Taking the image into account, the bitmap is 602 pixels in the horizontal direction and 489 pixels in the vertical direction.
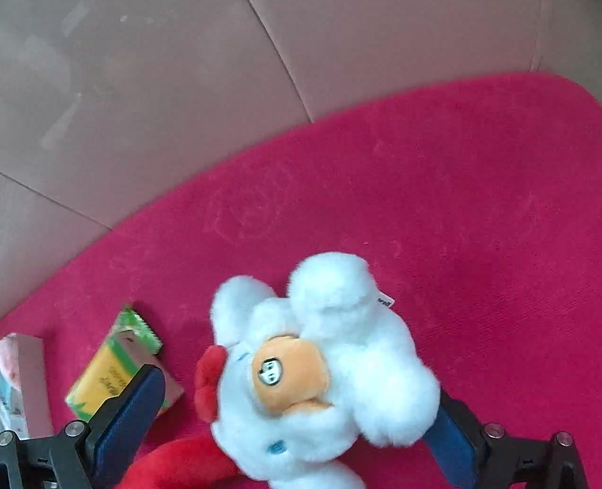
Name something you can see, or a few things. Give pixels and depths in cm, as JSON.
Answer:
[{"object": "chicken", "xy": [326, 382], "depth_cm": 7.9}]

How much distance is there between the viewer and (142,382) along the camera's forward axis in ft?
0.27

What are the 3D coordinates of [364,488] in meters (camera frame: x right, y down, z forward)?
(0.028, 0.098, 0.087)

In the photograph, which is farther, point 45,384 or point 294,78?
point 45,384

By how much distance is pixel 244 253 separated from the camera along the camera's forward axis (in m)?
0.16

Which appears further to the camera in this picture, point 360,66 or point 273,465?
point 360,66

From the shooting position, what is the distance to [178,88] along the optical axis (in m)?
0.13

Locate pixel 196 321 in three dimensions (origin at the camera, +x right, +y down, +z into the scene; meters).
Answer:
(-0.061, 0.044, 0.159)

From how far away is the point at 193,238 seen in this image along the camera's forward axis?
17.9 cm

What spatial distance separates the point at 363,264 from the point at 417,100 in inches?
5.42

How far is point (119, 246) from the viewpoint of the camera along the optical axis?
0.21 metres

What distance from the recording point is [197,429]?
0.446 ft

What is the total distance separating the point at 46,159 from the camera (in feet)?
0.43

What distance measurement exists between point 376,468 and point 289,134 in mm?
197

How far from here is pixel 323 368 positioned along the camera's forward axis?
80 mm

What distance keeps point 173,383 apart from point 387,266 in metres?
0.14

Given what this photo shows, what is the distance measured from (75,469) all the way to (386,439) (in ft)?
0.27

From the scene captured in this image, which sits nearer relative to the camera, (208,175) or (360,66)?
(360,66)
